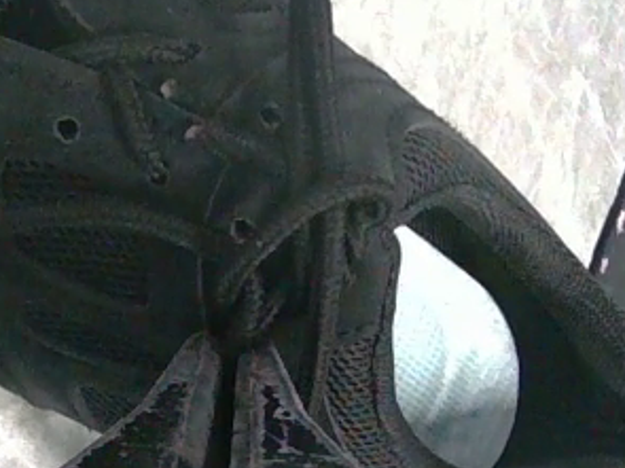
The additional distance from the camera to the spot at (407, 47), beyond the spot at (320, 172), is 6.0 inches.
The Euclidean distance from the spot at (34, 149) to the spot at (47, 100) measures 0.3 inches.
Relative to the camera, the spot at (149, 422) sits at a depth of 4.1 inches.
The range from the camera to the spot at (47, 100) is 5.2 inches.
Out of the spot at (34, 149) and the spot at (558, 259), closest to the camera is the spot at (34, 149).
